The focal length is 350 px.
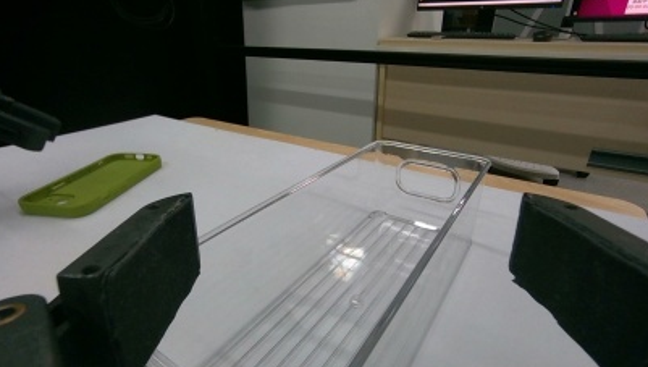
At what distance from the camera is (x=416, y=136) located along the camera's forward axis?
153.7 cm

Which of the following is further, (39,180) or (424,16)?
(424,16)

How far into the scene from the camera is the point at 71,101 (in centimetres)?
130.5

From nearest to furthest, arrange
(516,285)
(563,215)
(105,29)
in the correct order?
(563,215)
(516,285)
(105,29)

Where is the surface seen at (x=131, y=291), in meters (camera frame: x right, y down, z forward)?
(-0.037, 0.021, 0.067)

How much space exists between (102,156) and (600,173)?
1.46 meters

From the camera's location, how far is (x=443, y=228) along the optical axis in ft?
0.60

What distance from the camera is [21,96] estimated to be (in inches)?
46.24

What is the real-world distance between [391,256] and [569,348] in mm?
124

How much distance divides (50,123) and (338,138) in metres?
1.43

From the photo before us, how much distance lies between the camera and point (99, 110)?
1.40 metres

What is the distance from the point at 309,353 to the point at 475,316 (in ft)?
0.36

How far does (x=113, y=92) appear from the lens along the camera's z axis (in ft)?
4.67

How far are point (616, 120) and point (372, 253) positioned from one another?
1271 mm

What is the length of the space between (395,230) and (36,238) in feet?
1.04

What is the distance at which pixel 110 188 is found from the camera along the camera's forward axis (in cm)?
38.0

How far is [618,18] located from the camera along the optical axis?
1.32 m

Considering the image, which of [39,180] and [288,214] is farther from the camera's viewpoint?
[39,180]

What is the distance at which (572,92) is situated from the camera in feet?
3.83

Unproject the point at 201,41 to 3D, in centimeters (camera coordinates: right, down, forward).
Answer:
(-54.1, -62.7, 153.9)

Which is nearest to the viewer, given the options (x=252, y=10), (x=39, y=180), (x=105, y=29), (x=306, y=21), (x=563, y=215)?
(x=563, y=215)

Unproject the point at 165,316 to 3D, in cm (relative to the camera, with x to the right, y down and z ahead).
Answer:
(-3.6, 3.0, 7.9)

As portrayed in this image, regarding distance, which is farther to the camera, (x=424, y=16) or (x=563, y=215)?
(x=424, y=16)
